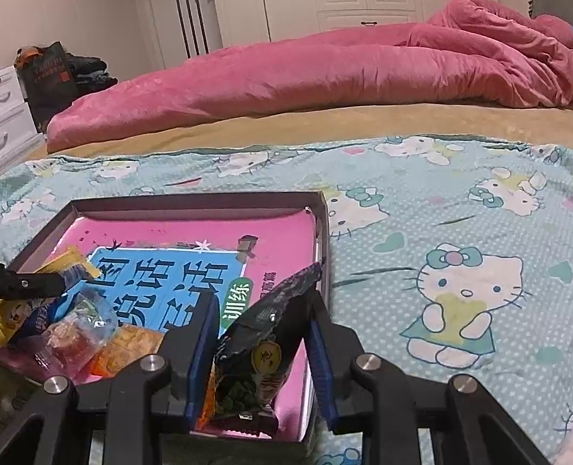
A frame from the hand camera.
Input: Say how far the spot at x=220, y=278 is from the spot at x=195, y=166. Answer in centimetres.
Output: 23.6
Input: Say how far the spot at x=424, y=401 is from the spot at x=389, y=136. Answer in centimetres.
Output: 44.2
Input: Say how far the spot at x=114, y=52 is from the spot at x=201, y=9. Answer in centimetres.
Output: 99.7
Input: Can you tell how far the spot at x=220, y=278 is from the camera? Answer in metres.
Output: 0.261
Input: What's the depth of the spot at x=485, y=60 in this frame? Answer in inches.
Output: 23.6
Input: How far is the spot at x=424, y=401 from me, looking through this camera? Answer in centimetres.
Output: 6.9
